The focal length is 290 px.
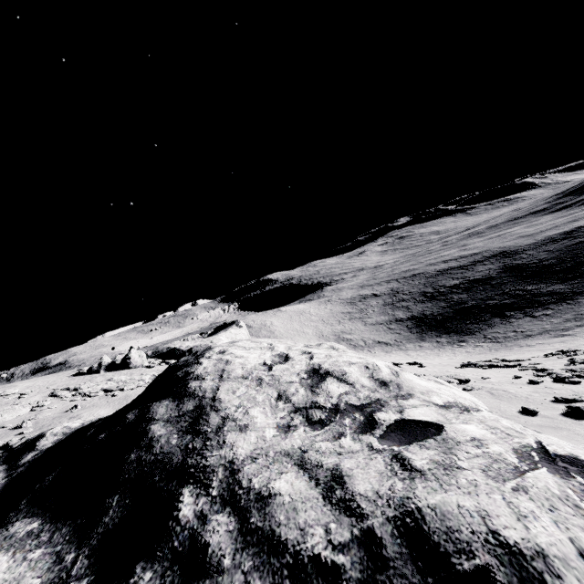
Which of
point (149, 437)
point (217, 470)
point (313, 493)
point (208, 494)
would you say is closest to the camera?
point (313, 493)

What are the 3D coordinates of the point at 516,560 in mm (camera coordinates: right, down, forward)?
(1963, 2355, 2559)

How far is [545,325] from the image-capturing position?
47656 millimetres

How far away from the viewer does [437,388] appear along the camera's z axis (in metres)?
6.82

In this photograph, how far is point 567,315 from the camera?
4741 centimetres

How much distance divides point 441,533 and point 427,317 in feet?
261

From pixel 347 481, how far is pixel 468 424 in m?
2.40

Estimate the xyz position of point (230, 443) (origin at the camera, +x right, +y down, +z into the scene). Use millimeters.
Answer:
(-1004, 2463, 4762)

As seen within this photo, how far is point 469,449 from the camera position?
3.97m

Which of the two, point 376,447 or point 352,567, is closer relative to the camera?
point 352,567

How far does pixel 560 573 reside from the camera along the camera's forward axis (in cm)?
246

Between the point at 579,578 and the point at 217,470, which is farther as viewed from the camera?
the point at 217,470

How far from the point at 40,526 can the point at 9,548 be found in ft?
1.19

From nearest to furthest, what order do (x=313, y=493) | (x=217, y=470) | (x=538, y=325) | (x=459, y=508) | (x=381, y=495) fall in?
(x=459, y=508), (x=381, y=495), (x=313, y=493), (x=217, y=470), (x=538, y=325)

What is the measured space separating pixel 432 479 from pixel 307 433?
6.93ft

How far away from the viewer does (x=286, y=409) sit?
569 centimetres

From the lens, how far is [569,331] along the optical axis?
40.9 m

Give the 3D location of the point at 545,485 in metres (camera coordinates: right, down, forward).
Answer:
(2.79, 2.13, 3.21)

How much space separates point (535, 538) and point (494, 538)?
1.11 ft

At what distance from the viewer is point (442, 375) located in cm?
1838

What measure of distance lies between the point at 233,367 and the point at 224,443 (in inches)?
88.4

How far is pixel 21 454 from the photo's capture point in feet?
25.5

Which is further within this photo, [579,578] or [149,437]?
[149,437]
